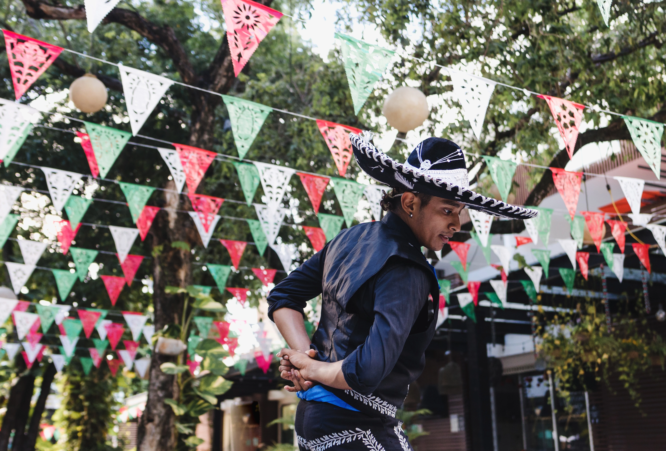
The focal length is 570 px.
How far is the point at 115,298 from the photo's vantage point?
9.01 meters

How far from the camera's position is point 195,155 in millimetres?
5812

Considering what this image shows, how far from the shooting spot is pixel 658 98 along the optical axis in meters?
6.48

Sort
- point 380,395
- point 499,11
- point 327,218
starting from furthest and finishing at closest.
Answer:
point 327,218, point 499,11, point 380,395

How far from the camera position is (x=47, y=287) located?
1155cm

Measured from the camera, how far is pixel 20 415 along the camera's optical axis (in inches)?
565

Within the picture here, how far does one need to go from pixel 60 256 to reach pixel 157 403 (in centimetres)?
526

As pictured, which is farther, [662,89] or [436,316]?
[662,89]

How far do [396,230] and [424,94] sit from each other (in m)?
5.51

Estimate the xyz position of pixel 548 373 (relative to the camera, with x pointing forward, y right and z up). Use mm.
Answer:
(9219, 3478, -2391)

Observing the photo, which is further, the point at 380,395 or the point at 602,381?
the point at 602,381

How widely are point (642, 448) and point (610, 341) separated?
2.69m

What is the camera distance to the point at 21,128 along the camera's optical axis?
477 cm

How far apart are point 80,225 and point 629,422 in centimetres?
1013

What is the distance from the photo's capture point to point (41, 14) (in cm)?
578

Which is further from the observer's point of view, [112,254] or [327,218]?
[112,254]

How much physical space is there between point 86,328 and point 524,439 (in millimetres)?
8855

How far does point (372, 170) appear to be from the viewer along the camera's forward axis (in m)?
1.61

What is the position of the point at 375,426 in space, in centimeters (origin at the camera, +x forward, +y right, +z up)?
(146, 11, -52)

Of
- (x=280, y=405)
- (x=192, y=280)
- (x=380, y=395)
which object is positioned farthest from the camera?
(x=280, y=405)

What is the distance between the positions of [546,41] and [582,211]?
2342mm

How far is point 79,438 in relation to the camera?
1440 centimetres

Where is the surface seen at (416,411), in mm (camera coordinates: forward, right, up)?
(9305, 1359, -3030)
